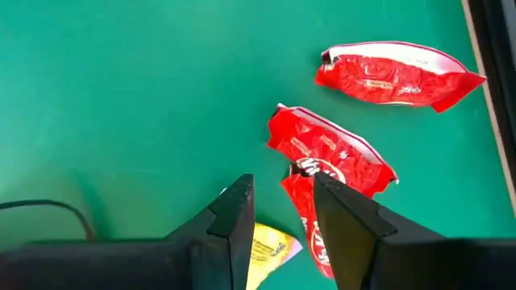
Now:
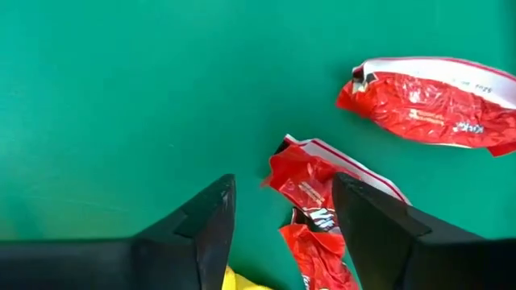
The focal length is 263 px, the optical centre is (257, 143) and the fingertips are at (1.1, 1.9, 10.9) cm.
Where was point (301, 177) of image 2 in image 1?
[291, 134]
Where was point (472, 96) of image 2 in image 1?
[413, 67]
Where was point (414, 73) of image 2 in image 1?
[367, 54]
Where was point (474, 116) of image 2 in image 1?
[415, 81]
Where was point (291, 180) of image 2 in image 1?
[285, 138]
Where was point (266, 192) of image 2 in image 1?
[268, 151]
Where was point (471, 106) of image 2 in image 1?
[412, 75]
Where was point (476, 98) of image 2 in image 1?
[417, 69]
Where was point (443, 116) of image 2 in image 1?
[391, 83]
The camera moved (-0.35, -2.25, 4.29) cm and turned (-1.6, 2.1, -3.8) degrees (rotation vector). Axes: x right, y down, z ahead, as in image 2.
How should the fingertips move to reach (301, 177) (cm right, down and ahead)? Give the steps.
Match in image 1: (291, 134)
Lens distortion: small
Without the rotation = (291, 134) rotated by (1.6, -2.1, 3.8) degrees = (282, 129)
Parallax in y = 129 - 177 = -48 px
Pixels from centre = 129 - 143 = -14 px
Depth = (focal length · move down - pixels from centre · move ahead) / parallax = (263 · (-2.25) - (-14) · 4.29) / (-48) = (-591.75 - (-60.06)) / (-48) = -531.69 / (-48) = 11.1 cm
Right of the camera = (x - centre x) · depth / focal length = (301 - 257) · 11.1 / 263 = 1.9 cm
Down from the camera = (y - centre y) · depth / focal length = (177 - 143) · 11.1 / 263 = 1.4 cm
Offset = (right, down, depth) - fingertips = (1.9, 1.4, 11.1) - (1.1, 1.9, 10.9) = (0.8, -0.5, 0.2) cm
Between the fingers? yes
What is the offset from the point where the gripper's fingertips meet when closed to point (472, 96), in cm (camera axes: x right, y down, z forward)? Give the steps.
Match in image 1: (413, 67)
Lens distortion: small
Without the rotation = (413, 67) rotated by (1.6, -2.1, 3.8) degrees = (406, 71)
Parallax in x = 406 - 472 = -66 px
Pixels from centre = 406 - 257 = 149 px
Depth = (focal length · move right - pixels from centre · move ahead) / parallax = (263 · (-0.35) - 149 · 4.29) / (-66) = (-92.05 - 639.21) / (-66) = -731.26 / (-66) = 11.1 cm
Right of the camera = (x - centre x) · depth / focal length = (472 - 257) · 11.1 / 263 = 9.1 cm
Down from the camera = (y - centre y) · depth / focal length = (96 - 143) · 11.1 / 263 = -2.0 cm
Offset = (right, down, depth) - fingertips = (9.1, -2.0, 11.1) - (1.1, 1.9, 10.9) = (8.0, -3.9, 0.2) cm
Between the fingers? no
